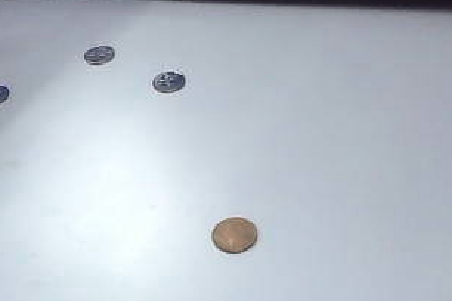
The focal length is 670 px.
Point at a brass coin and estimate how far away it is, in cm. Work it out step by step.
Location: (234, 236)
Edge pixels: (210, 236), (257, 236)
Span in pixels = 257 − 210 = 47 px
Real span ≈ 2.1 cm
Distance = focal length × real span / span in pixels = 670 × 2.1 / 47 = 29.9 cm
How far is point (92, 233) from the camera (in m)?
0.310
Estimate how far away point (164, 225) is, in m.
0.308
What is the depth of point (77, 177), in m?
0.338
